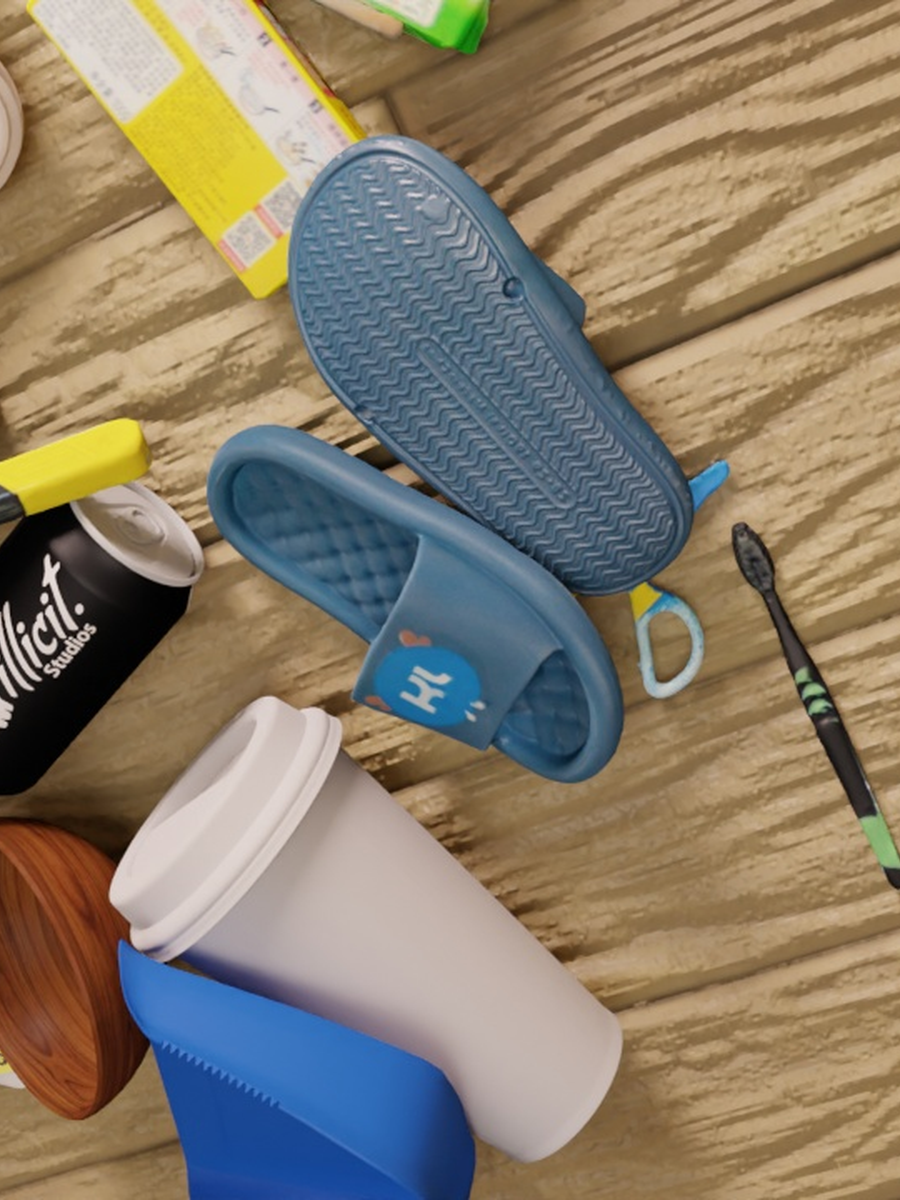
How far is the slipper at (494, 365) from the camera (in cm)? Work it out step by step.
Edge pixels: (312, 183), (659, 574)
True size across the line of sight ≈ 21.3 cm
Size in pixels = √((659 - 312)² + (574 - 183)²) = 523 px
Focal length ≈ 1530 px
Distance = focal length × true size / size in pixels = 1530 × 21.3 / 523 = 62.3 cm
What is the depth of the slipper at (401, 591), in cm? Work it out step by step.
Edge pixels: (207, 502), (622, 722)
True size across the line of sight ≈ 19.9 cm
Size in pixels = √((622 - 207)² + (722 - 502)²) = 470 px
Distance = focal length × true size / size in pixels = 1530 × 19.9 / 470 = 64.8 cm
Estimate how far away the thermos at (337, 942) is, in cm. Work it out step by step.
Edge pixels: (178, 778), (556, 1152)
True size across the line of sight ≈ 23.9 cm
Size in pixels = √((556 - 178)² + (1152 - 778)²) = 532 px
Distance = focal length × true size / size in pixels = 1530 × 23.9 / 532 = 68.7 cm
